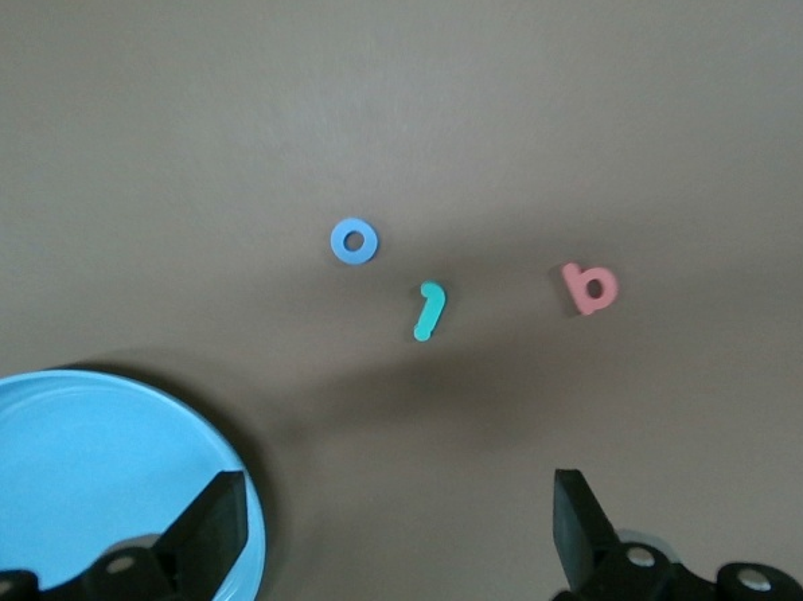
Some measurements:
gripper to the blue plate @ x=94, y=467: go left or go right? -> Easy: left.
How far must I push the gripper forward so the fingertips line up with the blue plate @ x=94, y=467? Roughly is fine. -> Approximately 13 cm.
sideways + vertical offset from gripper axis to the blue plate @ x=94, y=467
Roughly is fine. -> You'd move 19 cm to the left and 5 cm down.
